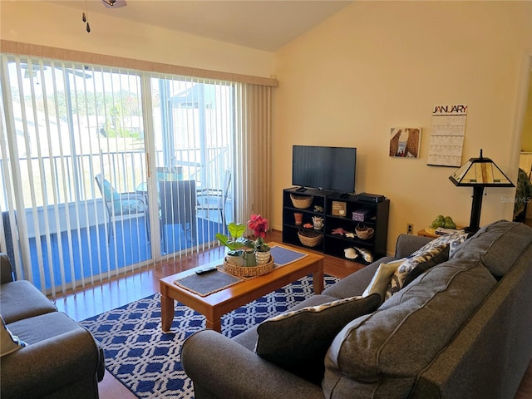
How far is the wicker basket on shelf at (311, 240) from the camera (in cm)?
452.0
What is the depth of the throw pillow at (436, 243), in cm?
223.0
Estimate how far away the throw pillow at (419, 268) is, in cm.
183.1
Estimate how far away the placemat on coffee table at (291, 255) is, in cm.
306.3
